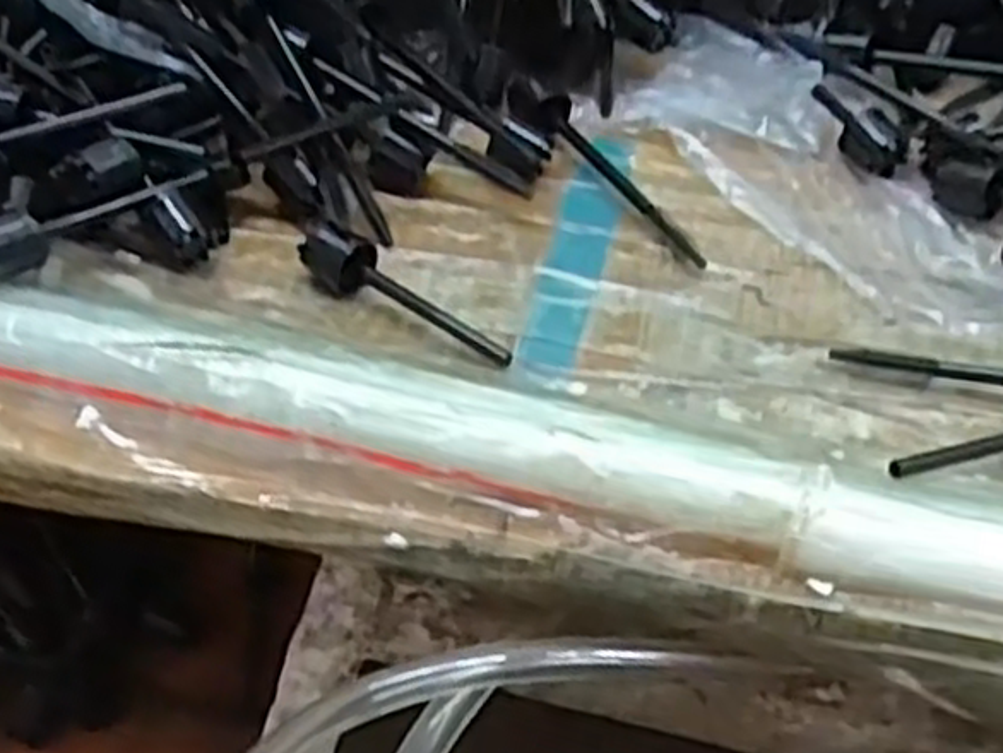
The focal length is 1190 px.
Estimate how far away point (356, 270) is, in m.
0.286
